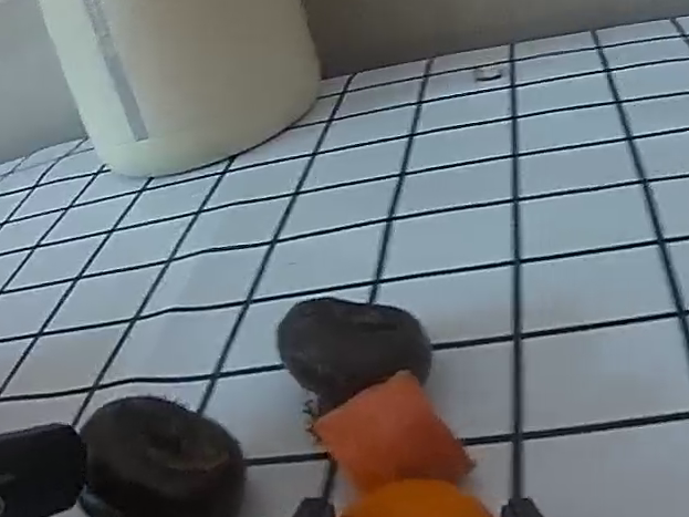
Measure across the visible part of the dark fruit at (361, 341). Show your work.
True size ≈ 3.6 cm
Edges: (285, 365), (420, 324)
Size in the image = √((420 - 285)² + (365 - 324)²) = 141 px
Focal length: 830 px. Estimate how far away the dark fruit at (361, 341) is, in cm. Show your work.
Depth = focal length · true size / size in the image = 830 · 3.6 / 141 = 21.2 cm
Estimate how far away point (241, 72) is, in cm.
38.1
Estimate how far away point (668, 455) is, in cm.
18.3
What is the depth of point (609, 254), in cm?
25.5
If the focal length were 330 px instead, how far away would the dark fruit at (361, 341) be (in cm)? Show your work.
Depth = focal length · true size / size in the image = 330 · 3.6 / 141 = 8.4 cm
